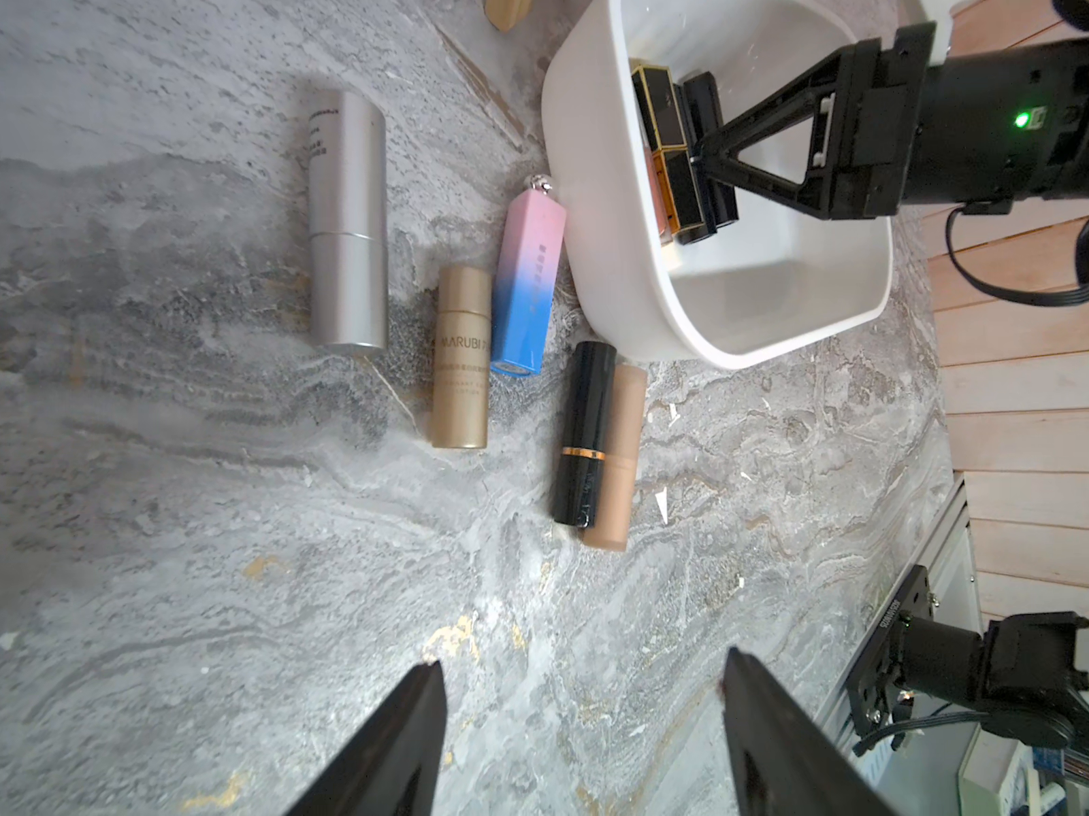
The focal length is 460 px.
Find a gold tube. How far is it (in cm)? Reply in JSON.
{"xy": [461, 354], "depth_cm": 16.4}
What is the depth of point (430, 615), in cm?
17.2
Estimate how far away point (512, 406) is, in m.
0.198
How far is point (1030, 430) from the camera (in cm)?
56.5
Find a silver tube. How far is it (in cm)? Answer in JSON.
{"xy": [348, 219], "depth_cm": 13.7}
